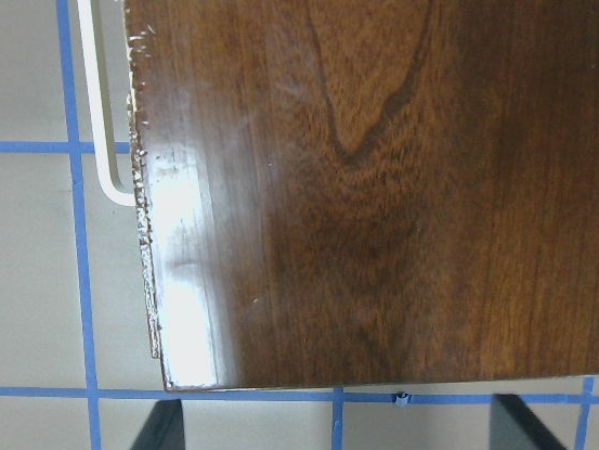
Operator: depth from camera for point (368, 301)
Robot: 0.250 meters.
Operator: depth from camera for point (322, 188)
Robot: 0.238 meters.
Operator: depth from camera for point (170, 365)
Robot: 0.254 meters.
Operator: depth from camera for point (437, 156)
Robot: 0.236 meters.
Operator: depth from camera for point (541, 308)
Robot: 0.254 meters.
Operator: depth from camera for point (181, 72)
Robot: 0.227 meters.
